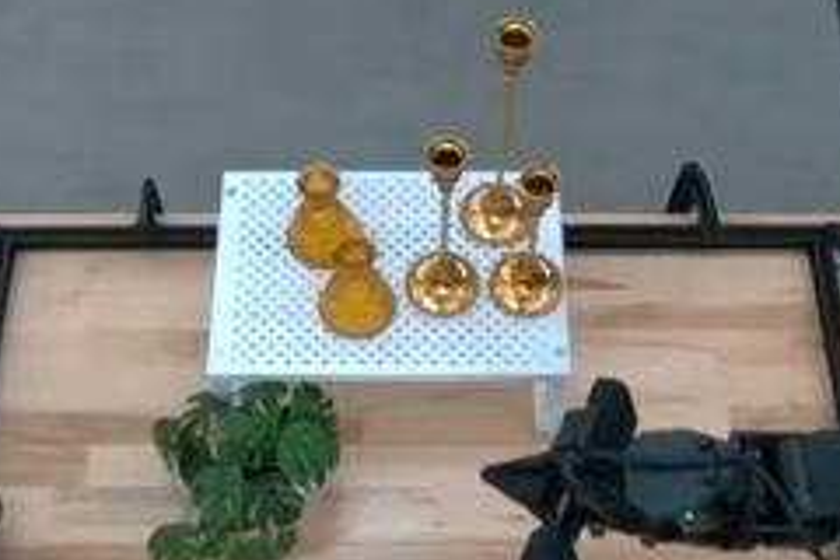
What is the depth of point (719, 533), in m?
0.80
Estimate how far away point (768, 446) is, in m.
0.80
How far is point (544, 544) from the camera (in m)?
0.82
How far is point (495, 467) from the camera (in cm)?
90.9
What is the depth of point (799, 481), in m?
0.78
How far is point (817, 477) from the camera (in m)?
0.77
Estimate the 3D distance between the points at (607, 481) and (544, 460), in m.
0.10
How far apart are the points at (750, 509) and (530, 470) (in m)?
0.19
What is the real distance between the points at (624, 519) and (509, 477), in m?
0.10
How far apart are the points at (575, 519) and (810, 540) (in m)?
0.17
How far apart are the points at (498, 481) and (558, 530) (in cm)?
9.6
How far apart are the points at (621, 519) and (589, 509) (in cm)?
2.5
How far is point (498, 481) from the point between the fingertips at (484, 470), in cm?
1.8
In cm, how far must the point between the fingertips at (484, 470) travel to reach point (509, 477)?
3.1
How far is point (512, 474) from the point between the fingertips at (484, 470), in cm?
3.2
